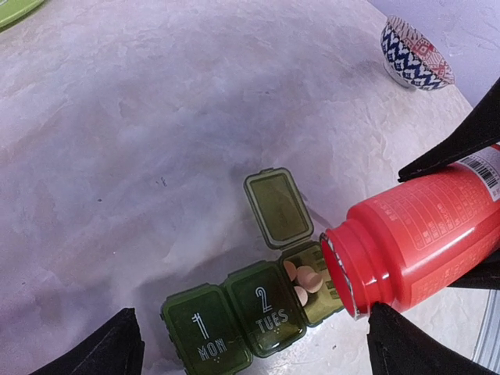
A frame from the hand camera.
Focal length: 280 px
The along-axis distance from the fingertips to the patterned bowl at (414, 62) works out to 22 centimetres.
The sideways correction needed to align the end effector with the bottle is 5 centimetres to the right.
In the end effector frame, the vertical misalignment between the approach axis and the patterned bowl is 10 centimetres up.
